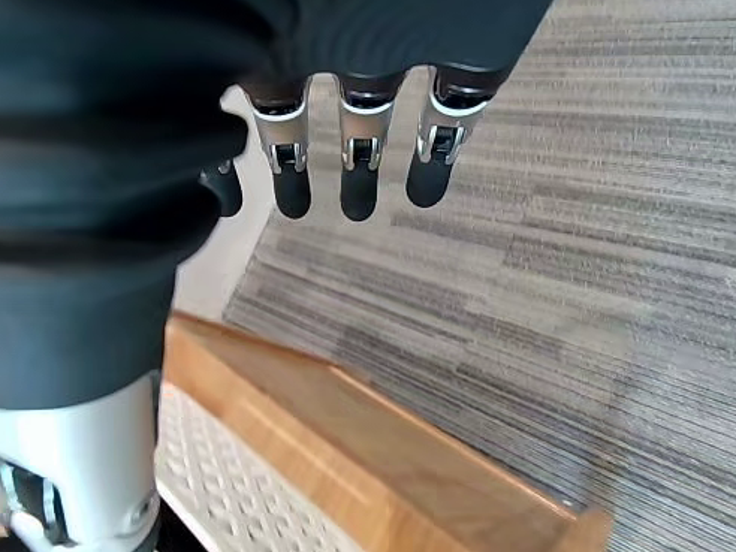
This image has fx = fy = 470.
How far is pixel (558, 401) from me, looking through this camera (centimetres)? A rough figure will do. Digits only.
59

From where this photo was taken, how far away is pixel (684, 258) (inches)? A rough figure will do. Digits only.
23

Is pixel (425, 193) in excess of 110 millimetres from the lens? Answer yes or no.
Yes.

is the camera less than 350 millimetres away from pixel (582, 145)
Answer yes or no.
No.

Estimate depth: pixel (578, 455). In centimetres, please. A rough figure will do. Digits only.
56

